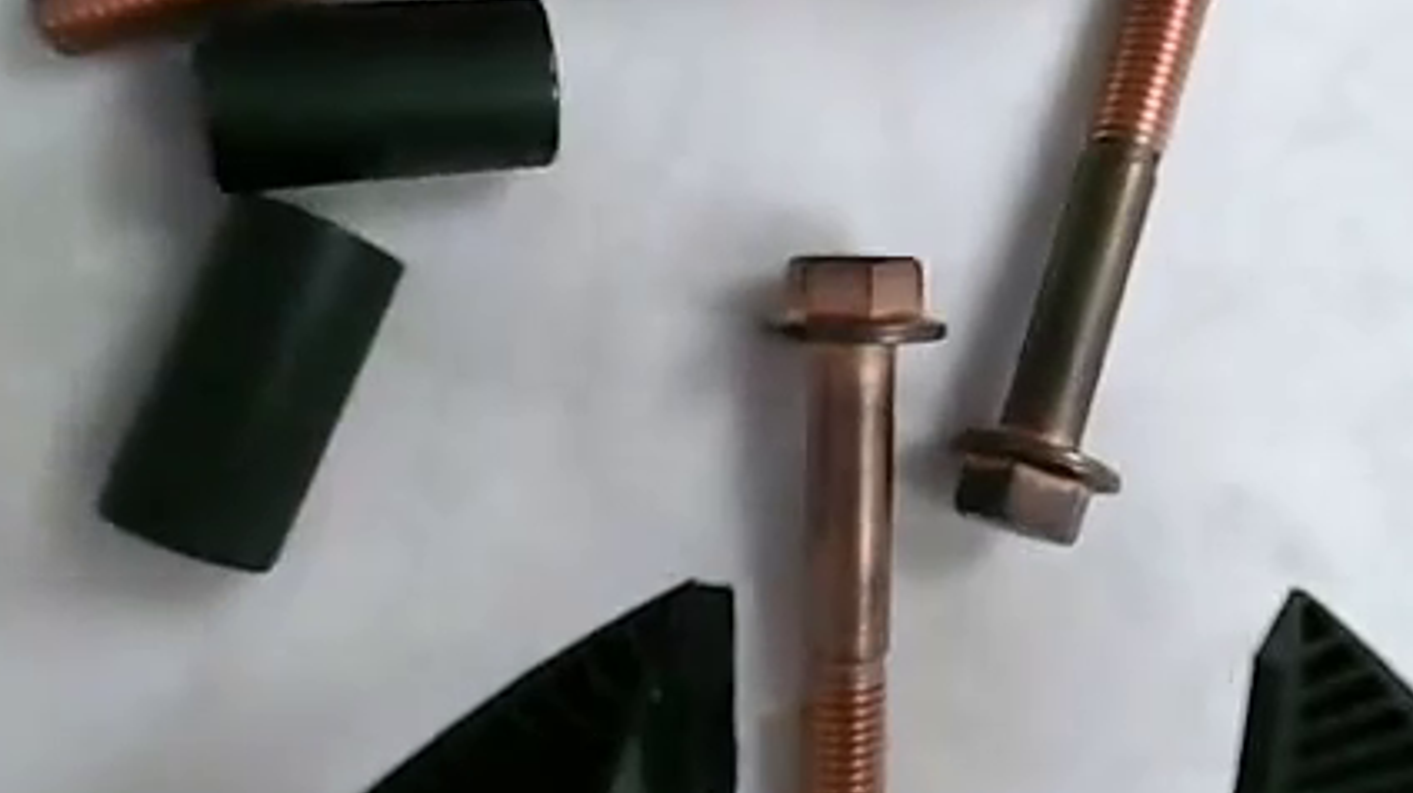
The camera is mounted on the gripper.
Query: What's the loose sleeve at 374,91's width?
Result: About 1.8 centimeters.
Query: How long is the loose sleeve at 374,91 in reality?
Result: About 3.5 centimeters, I think.
Query: What is the direct line distance between the loose sleeve at 374,91 and the bolt at 844,568?
Result: Around 7.4 centimeters.
Query: Please report the distance between the lens and the bolt at 844,568.
Result: Somewhere near 17.6 centimeters.
